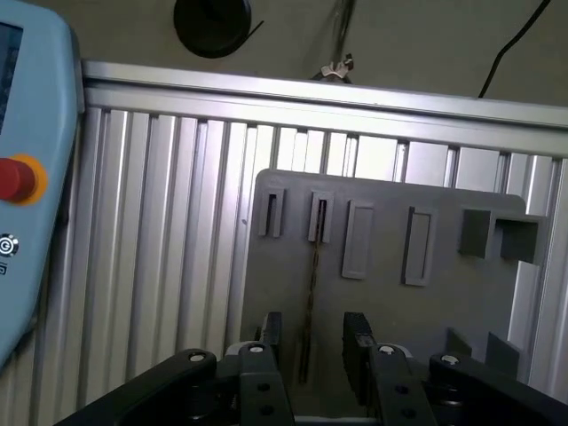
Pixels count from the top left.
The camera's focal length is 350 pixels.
Query: Need depth of the grey tray @ (443, 301) from the camera. I need it in millimeters. A rough figure will do. Number only.
Result: 269
Query: How far back from the lens is the slatted table @ (159, 222)? I need it in millimeters. A rough figure will do. Number only.
Result: 282
Query: Which object has the greater depth, the blue teach pendant @ (27, 177) or the spot at (90, 47)?
Result: spot at (90, 47)
Query: Looking at this photo, what's the depth of the spot at (229, 162)? I need it in millimeters. A rough figure will do. Number only.
Result: 278
